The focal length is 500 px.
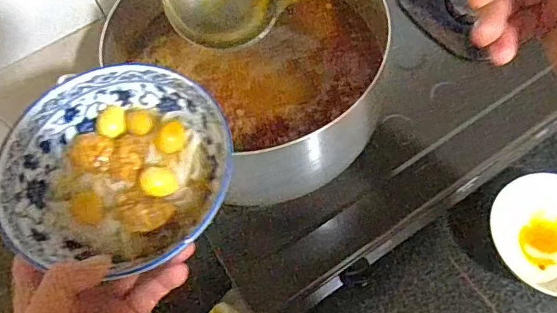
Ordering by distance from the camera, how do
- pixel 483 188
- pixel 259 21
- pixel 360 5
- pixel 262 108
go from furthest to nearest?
pixel 483 188
pixel 360 5
pixel 262 108
pixel 259 21

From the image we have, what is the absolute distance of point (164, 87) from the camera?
419 millimetres

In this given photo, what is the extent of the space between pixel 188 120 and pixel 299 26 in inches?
11.12

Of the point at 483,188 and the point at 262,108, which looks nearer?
the point at 262,108

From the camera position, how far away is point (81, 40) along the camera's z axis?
27.55 inches

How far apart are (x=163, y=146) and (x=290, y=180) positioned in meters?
0.258

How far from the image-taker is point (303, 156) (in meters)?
0.636

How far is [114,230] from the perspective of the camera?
0.391 meters

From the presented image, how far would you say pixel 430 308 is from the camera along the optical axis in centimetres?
69.1

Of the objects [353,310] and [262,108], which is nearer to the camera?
[262,108]

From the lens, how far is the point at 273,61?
2.041 feet

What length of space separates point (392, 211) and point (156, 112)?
387 millimetres

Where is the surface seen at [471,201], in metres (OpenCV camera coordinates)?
(0.287, 0.067, 0.736)

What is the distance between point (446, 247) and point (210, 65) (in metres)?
0.424

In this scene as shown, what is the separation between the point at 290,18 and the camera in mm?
654

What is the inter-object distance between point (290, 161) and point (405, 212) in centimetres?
18.5

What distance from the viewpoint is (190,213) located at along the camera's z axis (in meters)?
0.397

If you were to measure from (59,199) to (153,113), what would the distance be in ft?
0.335

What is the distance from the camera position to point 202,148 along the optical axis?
41.3cm

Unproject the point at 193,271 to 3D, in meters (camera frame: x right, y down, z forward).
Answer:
(-0.116, 0.157, 0.694)

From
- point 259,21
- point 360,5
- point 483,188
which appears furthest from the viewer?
point 483,188

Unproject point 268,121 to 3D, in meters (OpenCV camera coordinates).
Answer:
(-0.011, -0.042, 0.584)
